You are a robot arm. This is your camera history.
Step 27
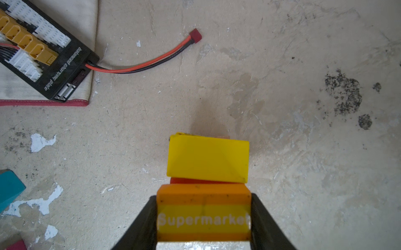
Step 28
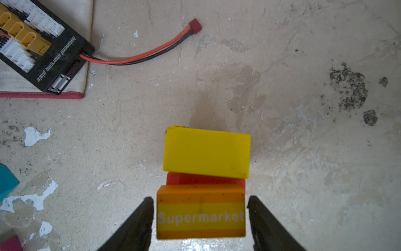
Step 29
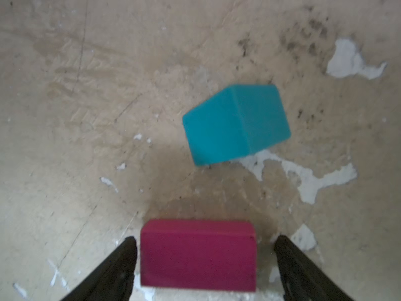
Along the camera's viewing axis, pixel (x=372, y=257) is 9.2 cm out.
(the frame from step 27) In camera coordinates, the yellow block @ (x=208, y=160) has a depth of 10.1 cm.
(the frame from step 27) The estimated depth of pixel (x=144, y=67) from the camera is 17.8 cm.
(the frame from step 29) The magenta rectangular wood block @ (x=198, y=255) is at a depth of 8.7 cm.
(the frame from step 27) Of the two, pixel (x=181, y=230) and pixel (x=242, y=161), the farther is pixel (x=242, y=161).
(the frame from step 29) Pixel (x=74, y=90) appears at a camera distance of 10.9 cm.
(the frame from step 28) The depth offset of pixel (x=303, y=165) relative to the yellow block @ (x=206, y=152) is 7.4 cm.
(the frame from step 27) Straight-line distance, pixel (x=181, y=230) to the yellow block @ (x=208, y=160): 4.2 cm.
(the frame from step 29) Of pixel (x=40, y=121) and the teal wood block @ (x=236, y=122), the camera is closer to the teal wood block @ (x=236, y=122).
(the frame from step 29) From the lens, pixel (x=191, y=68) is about 10.2 cm away.
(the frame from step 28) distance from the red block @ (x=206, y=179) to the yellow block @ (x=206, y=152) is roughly 1.8 cm
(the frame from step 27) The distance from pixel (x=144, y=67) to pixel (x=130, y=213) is 16.5 cm.
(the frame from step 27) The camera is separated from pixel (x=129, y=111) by 17.6 cm.
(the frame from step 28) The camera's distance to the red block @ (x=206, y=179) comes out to 9.8 cm.
